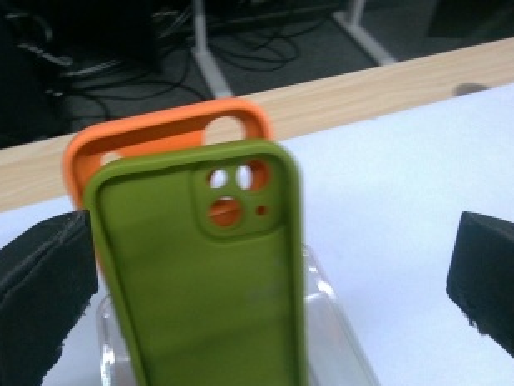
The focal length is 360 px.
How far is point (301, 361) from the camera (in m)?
0.165
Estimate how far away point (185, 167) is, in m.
0.130
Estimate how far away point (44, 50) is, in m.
1.287
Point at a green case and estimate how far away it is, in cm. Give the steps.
Location: (193, 208)
Edge pixels: (105, 276), (301, 268)
Size in the image = √((301 - 105)² + (276 - 268)²) = 196 px
Actual size ≈ 7.7 cm
Depth = focal length · actual size / size in the image = 360 · 7.7 / 196 = 14.1 cm
